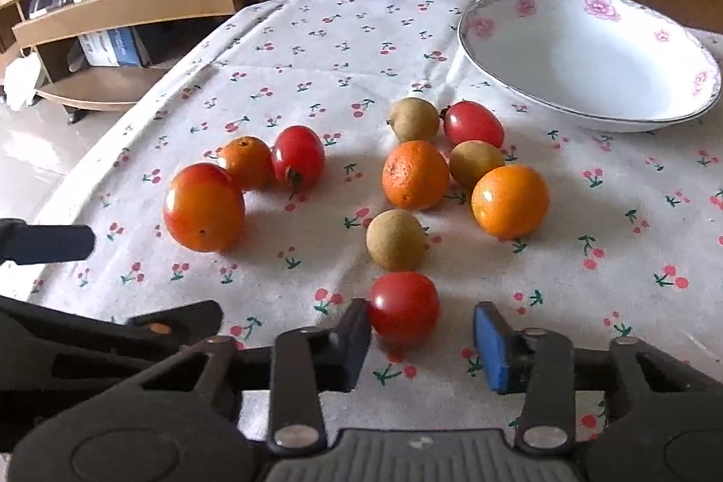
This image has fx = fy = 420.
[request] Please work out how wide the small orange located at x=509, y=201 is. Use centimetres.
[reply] 3.5cm
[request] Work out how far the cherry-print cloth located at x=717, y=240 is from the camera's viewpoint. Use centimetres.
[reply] 18.2cm
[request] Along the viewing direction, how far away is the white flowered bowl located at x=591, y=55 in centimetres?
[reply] 28.6cm
